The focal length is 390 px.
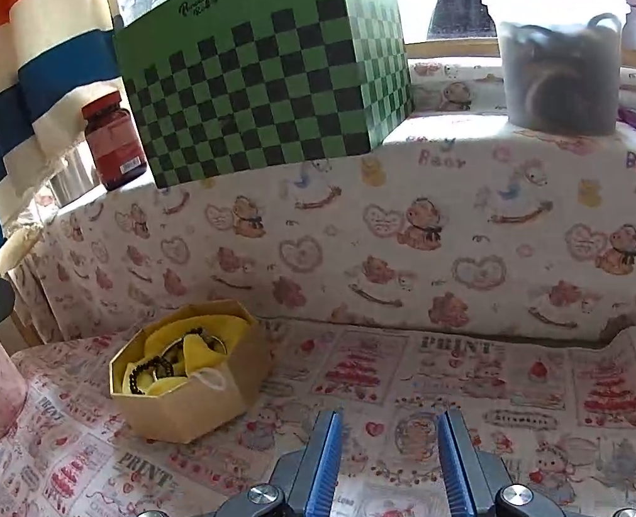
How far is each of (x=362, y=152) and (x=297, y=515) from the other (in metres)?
0.184

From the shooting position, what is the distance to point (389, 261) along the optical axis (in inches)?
10.54

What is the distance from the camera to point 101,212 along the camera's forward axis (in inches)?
14.55

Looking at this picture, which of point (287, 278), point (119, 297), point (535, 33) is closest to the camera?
point (535, 33)

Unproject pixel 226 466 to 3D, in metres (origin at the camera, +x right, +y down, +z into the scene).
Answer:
(-0.061, 0.124, 0.209)

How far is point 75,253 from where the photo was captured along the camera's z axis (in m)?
0.432

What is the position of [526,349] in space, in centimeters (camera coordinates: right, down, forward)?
(14.6, 6.2, 23.9)

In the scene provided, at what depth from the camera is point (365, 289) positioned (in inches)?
11.43

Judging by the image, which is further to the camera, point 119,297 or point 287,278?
point 119,297

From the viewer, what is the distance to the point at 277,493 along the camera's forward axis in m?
0.075

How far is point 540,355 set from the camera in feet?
0.753

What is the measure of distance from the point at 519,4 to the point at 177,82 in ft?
0.704

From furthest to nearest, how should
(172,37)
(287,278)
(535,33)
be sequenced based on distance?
(287,278), (172,37), (535,33)

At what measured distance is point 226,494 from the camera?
0.191 metres

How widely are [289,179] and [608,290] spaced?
231mm

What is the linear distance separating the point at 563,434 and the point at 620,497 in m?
0.052

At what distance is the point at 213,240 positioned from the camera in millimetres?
325

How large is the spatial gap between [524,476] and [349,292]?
185mm

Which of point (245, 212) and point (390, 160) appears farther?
point (245, 212)

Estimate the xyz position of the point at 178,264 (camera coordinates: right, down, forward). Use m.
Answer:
(-0.136, 0.002, 0.360)

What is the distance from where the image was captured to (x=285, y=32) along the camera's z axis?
0.187 metres

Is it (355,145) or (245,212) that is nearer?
(355,145)

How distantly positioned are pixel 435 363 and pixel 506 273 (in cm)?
8.0
